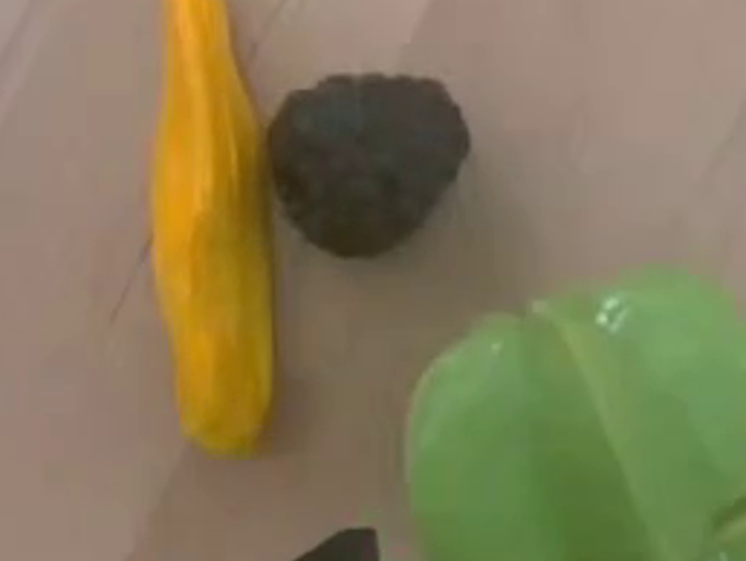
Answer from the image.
(1) If the robot must push one through a tight opening, which is the riskier choice, the dark ball or the green fruit near [614, 484]?
Solution: the green fruit
(2) Between saying the green fruit near [614, 484] is on the photo's right and saying it is on the photo's left, which is accurate, the second or the first?
Solution: the first
(3) Does moving the green fruit near [614, 484] leftward, as the camera sees it, eat into the gap between it and the dark ball?
Solution: yes
